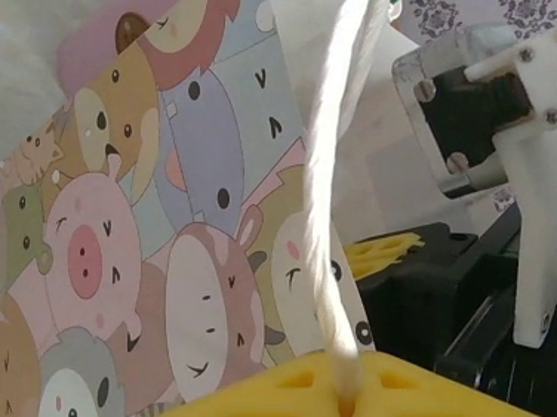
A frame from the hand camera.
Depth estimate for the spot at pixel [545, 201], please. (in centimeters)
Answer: I'd estimate 13cm.
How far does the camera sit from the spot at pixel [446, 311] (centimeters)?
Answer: The spot at pixel [446, 311] sits about 15cm away.
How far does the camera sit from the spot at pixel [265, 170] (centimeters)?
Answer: Maybe 15cm.
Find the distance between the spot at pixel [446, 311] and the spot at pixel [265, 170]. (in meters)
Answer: Close to 0.06m.
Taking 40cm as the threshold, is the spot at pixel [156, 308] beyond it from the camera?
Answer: no
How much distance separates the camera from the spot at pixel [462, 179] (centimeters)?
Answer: It's about 14cm away.
